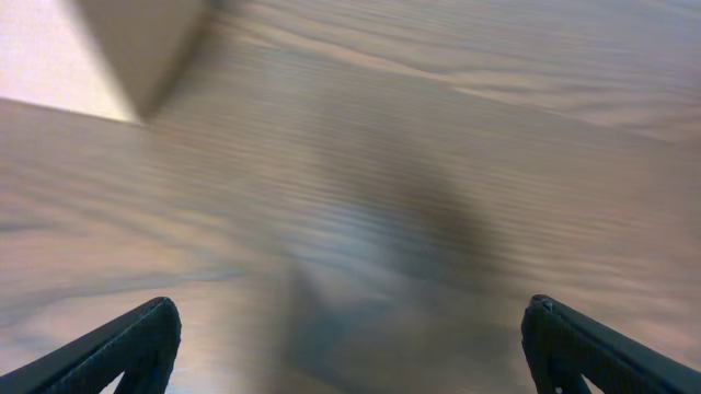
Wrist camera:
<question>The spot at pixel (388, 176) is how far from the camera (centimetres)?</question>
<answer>23.5cm</answer>
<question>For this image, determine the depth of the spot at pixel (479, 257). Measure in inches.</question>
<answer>8.5in</answer>
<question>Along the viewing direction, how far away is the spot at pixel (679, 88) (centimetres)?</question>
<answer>33.0cm</answer>
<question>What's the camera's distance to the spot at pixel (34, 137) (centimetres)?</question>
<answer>21.3cm</answer>
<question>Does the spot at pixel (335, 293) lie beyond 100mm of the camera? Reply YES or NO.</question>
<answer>YES</answer>
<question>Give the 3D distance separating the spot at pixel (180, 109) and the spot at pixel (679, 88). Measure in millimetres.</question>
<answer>436mm</answer>
